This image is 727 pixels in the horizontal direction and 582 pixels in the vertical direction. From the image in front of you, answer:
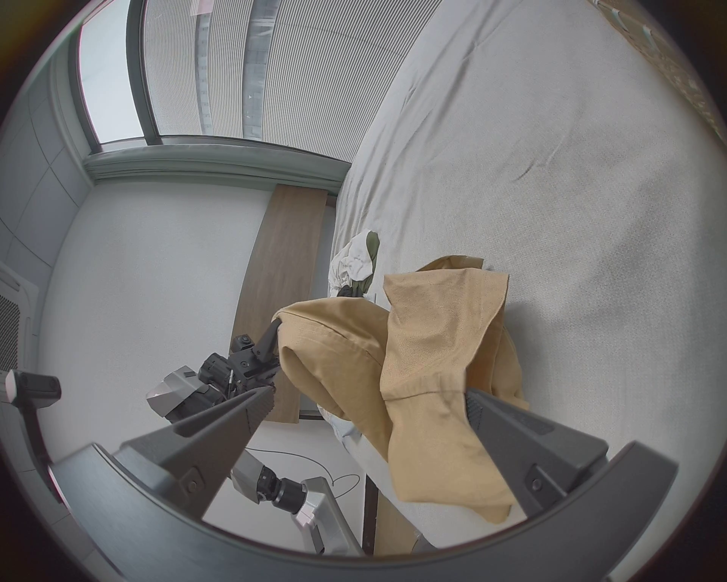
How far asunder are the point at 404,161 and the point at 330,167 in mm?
974

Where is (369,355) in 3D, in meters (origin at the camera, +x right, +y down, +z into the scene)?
(0.007, 0.069, 0.208)

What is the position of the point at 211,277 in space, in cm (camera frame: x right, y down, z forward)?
(-89.8, -8.4, 98.2)

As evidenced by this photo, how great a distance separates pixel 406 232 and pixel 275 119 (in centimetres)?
125.0

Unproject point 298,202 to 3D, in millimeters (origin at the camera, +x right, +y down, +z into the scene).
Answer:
(-456, -626, 1266)

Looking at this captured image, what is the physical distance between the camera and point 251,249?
111.3 centimetres

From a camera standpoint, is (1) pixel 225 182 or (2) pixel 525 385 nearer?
(2) pixel 525 385

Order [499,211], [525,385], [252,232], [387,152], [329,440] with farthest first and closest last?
[252,232]
[329,440]
[387,152]
[499,211]
[525,385]

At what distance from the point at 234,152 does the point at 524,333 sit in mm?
1562

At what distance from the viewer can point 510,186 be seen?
0.16 m

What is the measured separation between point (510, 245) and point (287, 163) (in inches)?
53.70

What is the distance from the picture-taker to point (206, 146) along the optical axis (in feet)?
2.88

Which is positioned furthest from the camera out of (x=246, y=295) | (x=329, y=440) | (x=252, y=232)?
(x=252, y=232)

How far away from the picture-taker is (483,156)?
19.3 cm

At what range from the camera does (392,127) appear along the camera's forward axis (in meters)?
0.52

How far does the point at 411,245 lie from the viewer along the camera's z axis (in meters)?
0.35

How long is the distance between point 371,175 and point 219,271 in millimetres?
1004

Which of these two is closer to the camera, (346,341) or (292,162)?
(346,341)

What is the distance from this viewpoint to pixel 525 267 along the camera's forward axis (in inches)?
5.76

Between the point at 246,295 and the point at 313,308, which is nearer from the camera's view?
the point at 313,308

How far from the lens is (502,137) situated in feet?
0.53

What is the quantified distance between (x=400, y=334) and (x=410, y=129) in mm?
493

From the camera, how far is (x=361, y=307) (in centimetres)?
24.5
